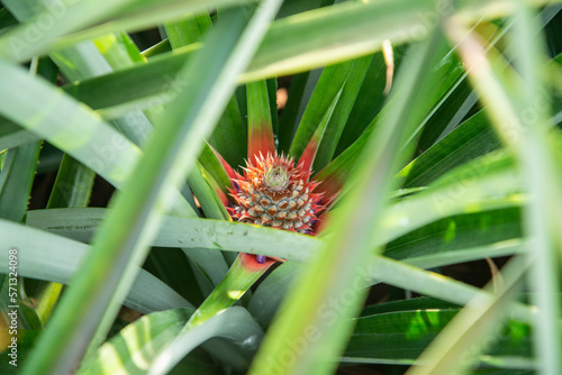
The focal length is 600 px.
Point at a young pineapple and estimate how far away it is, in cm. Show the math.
Position in the image: (275, 194)
Edges: (233, 181), (320, 209)
Apparent size = √((320 - 233)² + (209 - 181)²) = 91 px
True size ≈ 7.0 cm
Depth = focal length · true size / apparent size = 600 · 7.0 / 91 = 46.2 cm
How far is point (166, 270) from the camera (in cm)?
52.1
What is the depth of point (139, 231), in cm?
25.5
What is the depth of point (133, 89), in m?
0.320
